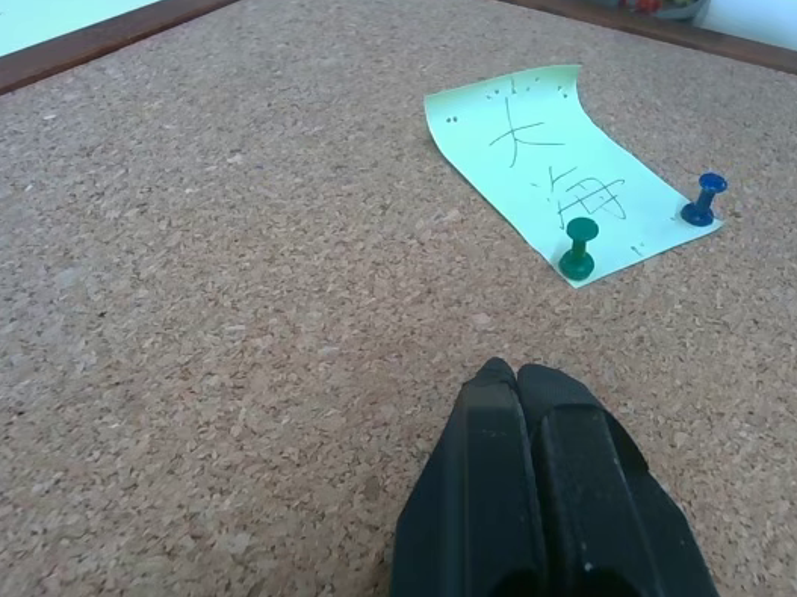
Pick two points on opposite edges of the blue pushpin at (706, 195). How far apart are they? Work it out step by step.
Actual span ~ 1.3 cm
Endpoints: (692, 224), (717, 174)
Apparent span = sqrt((717 - 692)**2 + (224 - 174)**2) = 56 px
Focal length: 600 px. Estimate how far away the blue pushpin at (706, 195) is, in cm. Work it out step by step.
Distance = focal length * actual span / apparent span = 600 * 1.3 / 56 = 13.9 cm
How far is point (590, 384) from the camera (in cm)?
11.3
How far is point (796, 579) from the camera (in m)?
0.09
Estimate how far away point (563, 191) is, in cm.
15.6
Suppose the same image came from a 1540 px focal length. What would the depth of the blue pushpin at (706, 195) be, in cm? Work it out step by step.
Distance = focal length * actual span / apparent span = 1540 * 1.3 / 56 = 35.8 cm
